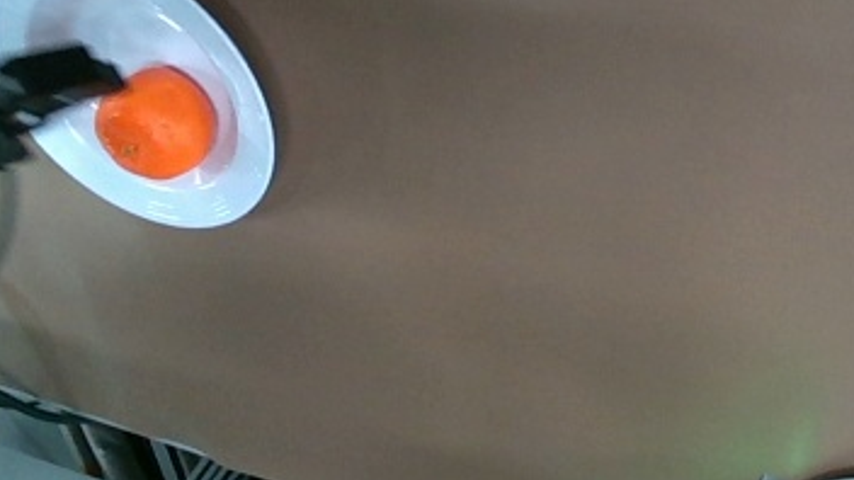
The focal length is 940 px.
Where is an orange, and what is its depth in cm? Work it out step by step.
Pixel: (156, 122)
Opposite edges: (114, 161), (204, 91)
Size in pixels = √((204 - 114)² + (161 - 91)²) = 114 px
Physical size ≈ 7.5 cm
Distance from the camera = focal length × physical size / size in pixels = 940 × 7.5 / 114 = 61.8 cm
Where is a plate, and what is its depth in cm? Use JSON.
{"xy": [229, 163], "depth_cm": 63.8}
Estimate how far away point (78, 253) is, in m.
0.804
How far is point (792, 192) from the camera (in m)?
0.540
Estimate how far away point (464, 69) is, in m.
0.562
